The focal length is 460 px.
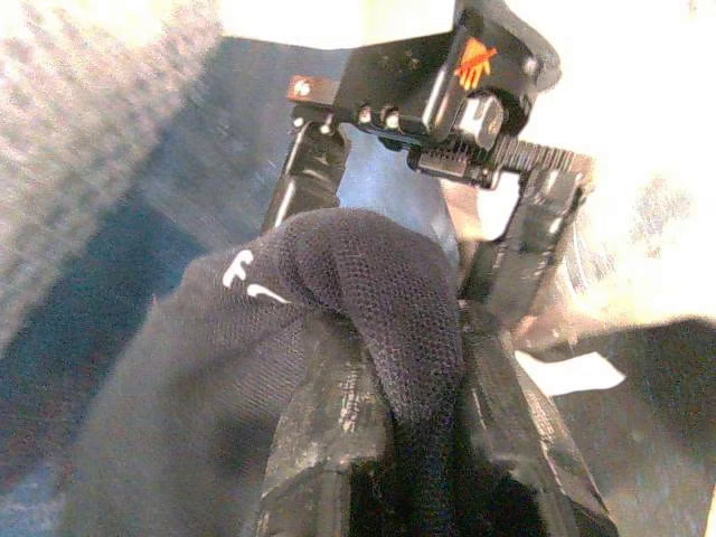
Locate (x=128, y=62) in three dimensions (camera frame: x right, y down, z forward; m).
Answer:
(-0.068, -0.059, 0.131)

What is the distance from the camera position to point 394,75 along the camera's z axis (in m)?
0.124

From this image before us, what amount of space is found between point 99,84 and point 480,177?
0.112 meters

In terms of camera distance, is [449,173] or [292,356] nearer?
[292,356]

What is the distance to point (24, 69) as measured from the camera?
0.349 feet

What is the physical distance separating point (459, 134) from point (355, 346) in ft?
0.248

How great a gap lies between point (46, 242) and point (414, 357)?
0.395ft

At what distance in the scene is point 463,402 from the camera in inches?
2.52

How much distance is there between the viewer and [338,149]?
0.548ft

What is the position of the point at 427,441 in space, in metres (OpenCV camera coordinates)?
(0.009, 0.025, 0.064)

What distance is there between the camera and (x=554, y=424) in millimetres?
64

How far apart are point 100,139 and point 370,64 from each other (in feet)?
0.270

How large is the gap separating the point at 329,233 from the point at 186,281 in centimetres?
6.4

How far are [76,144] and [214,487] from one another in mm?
101

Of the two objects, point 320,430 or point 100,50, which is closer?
point 320,430

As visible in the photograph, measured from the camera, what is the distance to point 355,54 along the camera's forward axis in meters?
0.134

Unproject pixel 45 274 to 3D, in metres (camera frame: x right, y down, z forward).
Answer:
(-0.094, 0.002, 0.135)

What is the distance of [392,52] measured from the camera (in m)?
0.125

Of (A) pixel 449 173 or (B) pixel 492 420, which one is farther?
(A) pixel 449 173

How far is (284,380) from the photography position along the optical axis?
102mm

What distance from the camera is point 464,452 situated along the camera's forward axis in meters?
0.061

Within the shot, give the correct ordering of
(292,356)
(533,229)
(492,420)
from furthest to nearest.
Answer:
(533,229) > (292,356) > (492,420)

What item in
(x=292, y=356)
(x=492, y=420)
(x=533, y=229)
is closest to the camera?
(x=492, y=420)
